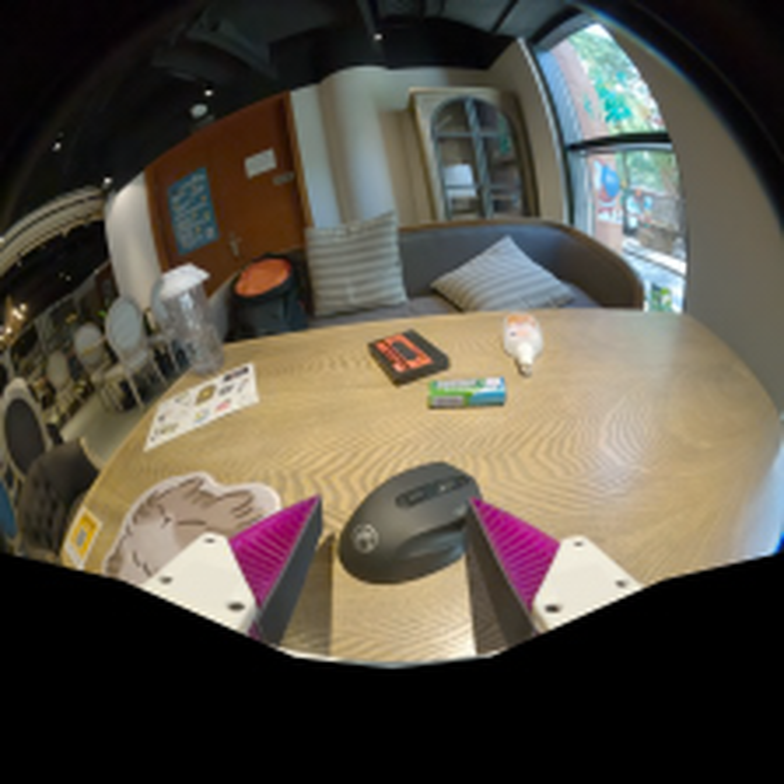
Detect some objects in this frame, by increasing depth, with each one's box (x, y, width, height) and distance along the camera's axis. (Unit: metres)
black computer mouse: [340, 462, 140, 122]; 0.187 m
green blue small box: [427, 378, 81, 32]; 0.330 m
white plastic bottle: [504, 312, 38, 62]; 0.401 m
black orange cassette tape: [368, 329, 80, 56]; 0.422 m
sticker sheet: [144, 364, 115, 88]; 0.461 m
gray sofa: [210, 217, 434, 119]; 1.008 m
striped pillow: [430, 238, 144, 74]; 1.099 m
black backpack: [228, 252, 80, 91]; 1.194 m
striped pillow: [304, 210, 102, 105]; 1.264 m

